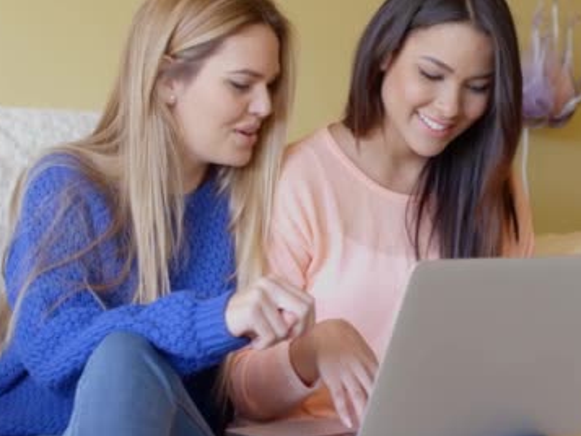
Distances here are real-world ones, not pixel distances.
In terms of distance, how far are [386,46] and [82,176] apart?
43 cm

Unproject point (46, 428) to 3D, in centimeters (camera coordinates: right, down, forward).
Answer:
(-26, 23, 111)

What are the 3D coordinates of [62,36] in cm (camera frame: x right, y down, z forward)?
(-34, -27, 156)

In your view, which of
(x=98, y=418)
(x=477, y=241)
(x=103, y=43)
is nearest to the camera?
(x=98, y=418)

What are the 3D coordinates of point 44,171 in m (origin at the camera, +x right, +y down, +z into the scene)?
(-0.27, -0.05, 1.12)

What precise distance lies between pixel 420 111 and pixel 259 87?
0.22 metres

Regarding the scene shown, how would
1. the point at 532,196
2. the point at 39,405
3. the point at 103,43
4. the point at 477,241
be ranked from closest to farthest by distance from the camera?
the point at 39,405 < the point at 477,241 < the point at 103,43 < the point at 532,196

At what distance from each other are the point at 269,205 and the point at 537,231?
1.19 meters

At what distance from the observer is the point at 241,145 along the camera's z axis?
120 centimetres

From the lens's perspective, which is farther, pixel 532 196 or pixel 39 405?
pixel 532 196

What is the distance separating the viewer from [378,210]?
1.32 metres

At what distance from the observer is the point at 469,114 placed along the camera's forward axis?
4.21ft

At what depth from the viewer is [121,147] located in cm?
119

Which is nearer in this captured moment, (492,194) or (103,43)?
(492,194)

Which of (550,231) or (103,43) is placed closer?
(103,43)

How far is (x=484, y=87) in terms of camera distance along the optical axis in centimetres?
128

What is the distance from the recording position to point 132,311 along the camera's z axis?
0.99 m

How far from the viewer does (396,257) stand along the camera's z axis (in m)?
1.30

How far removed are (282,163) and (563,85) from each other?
1.03 metres

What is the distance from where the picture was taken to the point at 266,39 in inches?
46.9

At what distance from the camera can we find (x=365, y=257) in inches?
50.6

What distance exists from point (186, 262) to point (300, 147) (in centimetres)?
24

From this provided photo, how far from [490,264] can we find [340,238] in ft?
1.42
